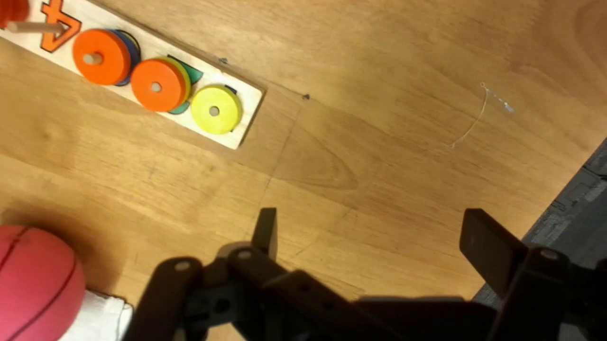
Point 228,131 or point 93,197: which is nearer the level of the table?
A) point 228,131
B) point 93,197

B

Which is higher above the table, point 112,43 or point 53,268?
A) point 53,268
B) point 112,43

A

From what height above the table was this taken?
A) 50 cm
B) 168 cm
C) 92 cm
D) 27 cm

D

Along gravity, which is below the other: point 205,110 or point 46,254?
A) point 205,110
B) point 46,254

A

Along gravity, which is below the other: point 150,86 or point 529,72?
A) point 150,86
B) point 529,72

B

